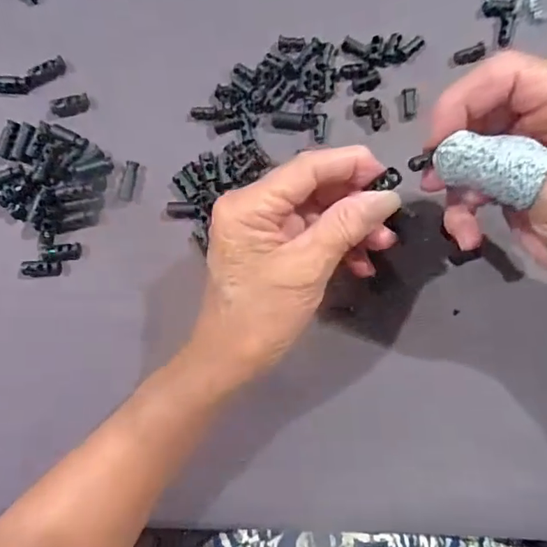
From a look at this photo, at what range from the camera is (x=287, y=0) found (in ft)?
1.767

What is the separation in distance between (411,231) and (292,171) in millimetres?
106

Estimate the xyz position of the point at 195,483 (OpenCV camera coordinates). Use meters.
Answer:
(-0.048, 0.128, 0.291)

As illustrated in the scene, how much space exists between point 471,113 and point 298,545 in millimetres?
259

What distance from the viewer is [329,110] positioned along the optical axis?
313mm

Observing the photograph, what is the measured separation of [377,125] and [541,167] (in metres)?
0.127

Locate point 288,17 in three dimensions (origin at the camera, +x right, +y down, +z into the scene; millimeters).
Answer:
(14, -273, 546)

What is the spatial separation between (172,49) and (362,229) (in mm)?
373

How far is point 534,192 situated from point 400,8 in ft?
1.379

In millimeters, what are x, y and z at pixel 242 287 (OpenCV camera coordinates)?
(-15, 6, 224)

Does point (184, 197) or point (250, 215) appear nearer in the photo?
point (250, 215)

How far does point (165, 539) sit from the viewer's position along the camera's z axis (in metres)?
0.342

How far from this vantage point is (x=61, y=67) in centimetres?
32.1

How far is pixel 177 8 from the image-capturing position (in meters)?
0.500

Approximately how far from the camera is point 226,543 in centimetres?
32.3

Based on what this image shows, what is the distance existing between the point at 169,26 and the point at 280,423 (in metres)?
0.411

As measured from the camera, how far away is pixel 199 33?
52.0cm

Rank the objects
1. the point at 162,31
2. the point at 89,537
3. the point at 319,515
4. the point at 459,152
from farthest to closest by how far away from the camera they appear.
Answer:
the point at 162,31 → the point at 319,515 → the point at 89,537 → the point at 459,152

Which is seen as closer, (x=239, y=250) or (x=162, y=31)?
(x=239, y=250)

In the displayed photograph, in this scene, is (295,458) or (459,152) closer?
(459,152)

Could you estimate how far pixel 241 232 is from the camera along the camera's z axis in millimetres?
227

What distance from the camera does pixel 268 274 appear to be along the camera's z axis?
0.225m

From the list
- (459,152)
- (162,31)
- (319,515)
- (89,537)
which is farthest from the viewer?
(162,31)
